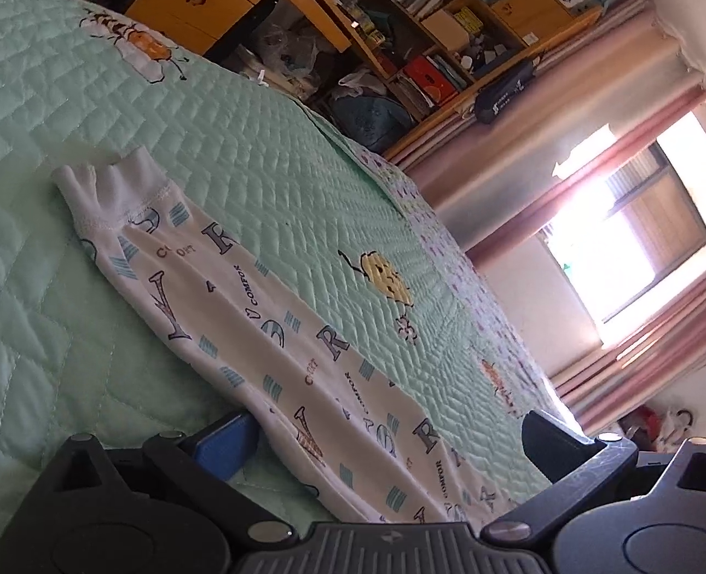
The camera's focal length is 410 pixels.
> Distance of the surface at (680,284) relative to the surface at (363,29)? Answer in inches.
97.4
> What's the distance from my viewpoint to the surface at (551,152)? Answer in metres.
2.016
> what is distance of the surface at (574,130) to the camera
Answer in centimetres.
196.4
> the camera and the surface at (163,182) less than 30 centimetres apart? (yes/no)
yes
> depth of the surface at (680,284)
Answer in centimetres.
209.1
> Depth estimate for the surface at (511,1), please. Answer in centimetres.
164.9
